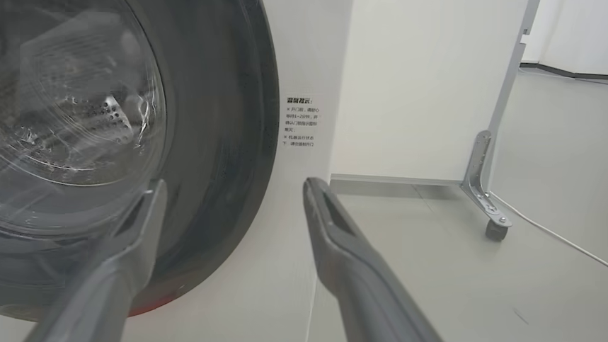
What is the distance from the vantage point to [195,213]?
33.3cm

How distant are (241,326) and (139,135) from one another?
275mm

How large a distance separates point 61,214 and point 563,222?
1244mm

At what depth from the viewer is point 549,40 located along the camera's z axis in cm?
351.7

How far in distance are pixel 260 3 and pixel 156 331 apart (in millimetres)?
402

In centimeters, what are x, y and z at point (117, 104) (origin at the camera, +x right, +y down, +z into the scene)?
(-18.4, -6.6, 32.1)

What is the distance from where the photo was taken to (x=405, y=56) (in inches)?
35.93

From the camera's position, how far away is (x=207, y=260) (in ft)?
1.159

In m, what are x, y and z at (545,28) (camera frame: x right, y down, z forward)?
(2.163, -1.287, 3.506)

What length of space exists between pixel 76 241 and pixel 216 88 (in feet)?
0.749

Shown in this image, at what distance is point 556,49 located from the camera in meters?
3.488

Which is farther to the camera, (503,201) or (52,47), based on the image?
(503,201)

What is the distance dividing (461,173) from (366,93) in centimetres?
38.9

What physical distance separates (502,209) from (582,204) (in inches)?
11.31

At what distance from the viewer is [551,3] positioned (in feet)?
11.313

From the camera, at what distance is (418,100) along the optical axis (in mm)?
968

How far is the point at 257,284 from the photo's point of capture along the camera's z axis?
41.0 centimetres

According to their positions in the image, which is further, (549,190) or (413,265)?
(549,190)

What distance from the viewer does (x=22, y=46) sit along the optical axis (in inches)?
11.52

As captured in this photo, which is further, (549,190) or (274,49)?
(549,190)

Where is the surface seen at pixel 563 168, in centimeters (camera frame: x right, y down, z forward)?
(96.7, -0.8, 145.8)

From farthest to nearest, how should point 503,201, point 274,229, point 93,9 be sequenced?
point 503,201 > point 274,229 > point 93,9

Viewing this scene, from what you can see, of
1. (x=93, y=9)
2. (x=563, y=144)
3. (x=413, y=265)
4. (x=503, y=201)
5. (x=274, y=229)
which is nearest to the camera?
(x=93, y=9)
